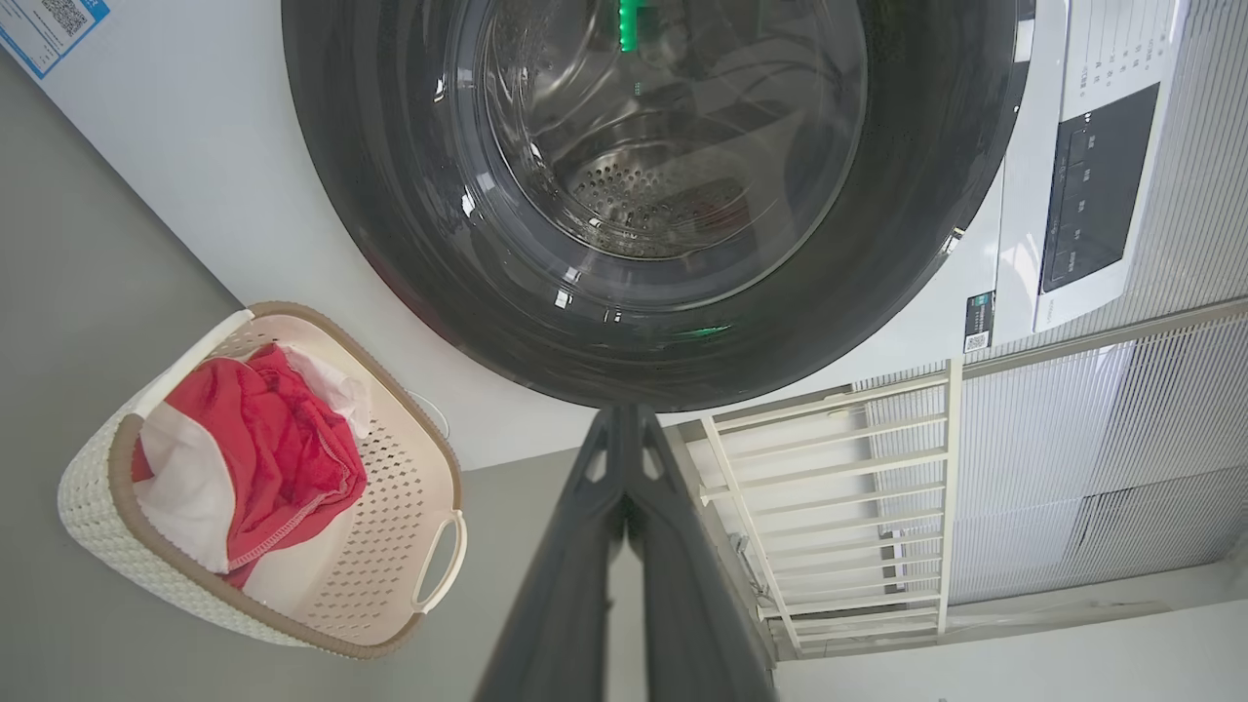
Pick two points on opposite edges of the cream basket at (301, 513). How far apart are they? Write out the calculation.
Real size ~ 30.8 cm
Opposite edges: (148, 385), (423, 614)
Size in the image = sqrt((423 - 148)**2 + (614 - 385)**2) = 358 px
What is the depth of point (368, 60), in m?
0.34
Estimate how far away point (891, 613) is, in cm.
219.2
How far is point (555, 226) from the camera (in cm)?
43.7
